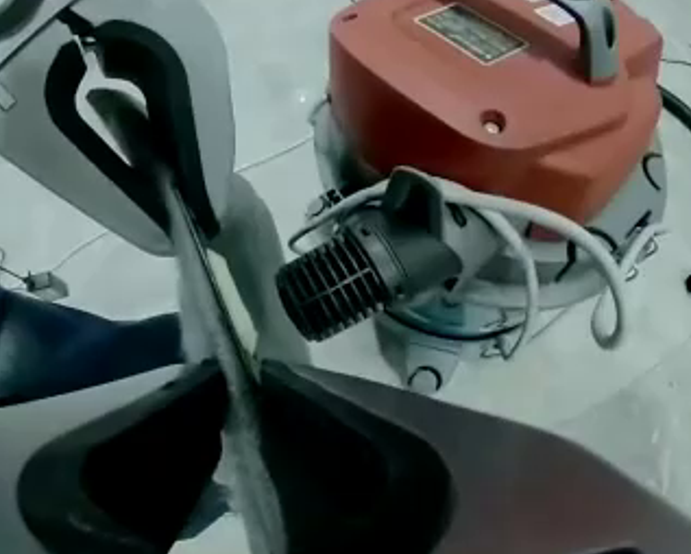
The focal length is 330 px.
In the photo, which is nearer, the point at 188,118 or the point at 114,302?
the point at 188,118

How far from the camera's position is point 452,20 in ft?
0.56

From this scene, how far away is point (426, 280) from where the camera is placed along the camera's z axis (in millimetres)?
178

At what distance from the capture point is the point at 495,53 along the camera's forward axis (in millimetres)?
157

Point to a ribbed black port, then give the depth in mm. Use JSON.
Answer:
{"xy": [358, 260], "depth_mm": 173}

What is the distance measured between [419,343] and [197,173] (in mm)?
401

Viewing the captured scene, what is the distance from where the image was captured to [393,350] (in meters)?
0.55

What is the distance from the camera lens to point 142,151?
0.11 metres

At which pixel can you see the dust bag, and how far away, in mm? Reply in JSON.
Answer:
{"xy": [205, 273], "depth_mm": 113}

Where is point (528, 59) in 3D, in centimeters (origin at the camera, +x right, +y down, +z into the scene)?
(10.8, -11.0, 15.5)

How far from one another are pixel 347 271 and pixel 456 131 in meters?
0.09

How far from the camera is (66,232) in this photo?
681 millimetres

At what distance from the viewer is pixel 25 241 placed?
0.69 m

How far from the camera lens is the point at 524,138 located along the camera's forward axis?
0.14 metres

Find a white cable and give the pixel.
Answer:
(593, 247)

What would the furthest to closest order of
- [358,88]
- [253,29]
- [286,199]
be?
[253,29] → [286,199] → [358,88]

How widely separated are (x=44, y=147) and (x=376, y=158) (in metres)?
0.17

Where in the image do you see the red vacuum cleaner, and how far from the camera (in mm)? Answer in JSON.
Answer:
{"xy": [495, 101], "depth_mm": 146}

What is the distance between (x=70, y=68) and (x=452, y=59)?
0.603 feet

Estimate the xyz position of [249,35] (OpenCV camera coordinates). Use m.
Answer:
(-0.278, -0.796, 0.867)

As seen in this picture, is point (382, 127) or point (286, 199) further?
point (286, 199)
